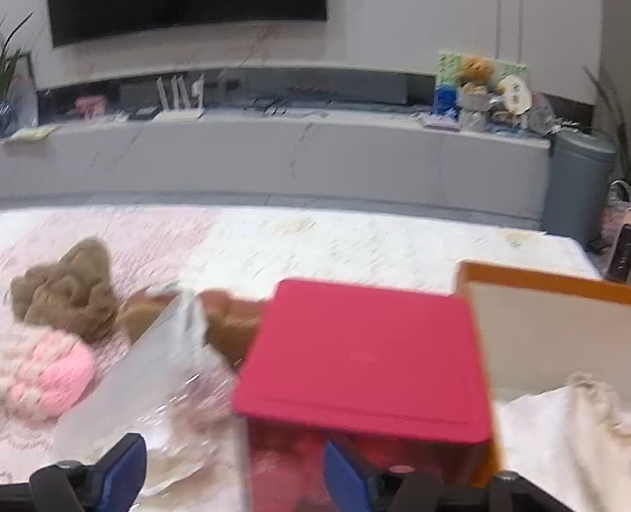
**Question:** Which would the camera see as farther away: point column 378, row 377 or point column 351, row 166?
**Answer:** point column 351, row 166

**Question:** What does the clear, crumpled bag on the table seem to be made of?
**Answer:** Thin see-through plastic

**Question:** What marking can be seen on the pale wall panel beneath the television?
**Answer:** It has thin, marble-like veins running across it.

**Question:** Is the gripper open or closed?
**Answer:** Open

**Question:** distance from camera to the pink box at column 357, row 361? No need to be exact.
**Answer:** about 0.2 m

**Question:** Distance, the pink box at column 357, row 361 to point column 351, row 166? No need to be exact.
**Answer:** about 1.6 m

